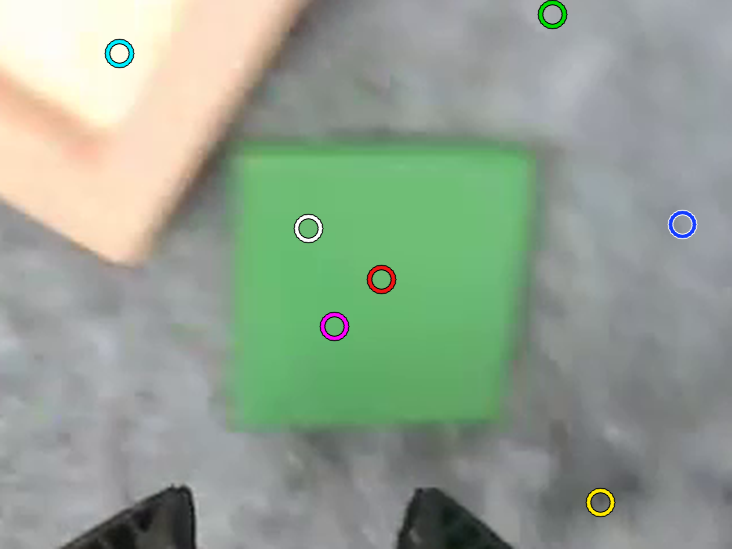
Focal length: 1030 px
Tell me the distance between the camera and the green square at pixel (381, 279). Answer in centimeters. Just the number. 12.7
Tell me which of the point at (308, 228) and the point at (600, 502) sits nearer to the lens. point at (308, 228)
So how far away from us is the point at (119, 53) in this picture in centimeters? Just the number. 12.1
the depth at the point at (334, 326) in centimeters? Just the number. 12.9
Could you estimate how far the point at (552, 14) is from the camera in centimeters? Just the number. 12.7
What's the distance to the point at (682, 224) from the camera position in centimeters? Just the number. 13.8
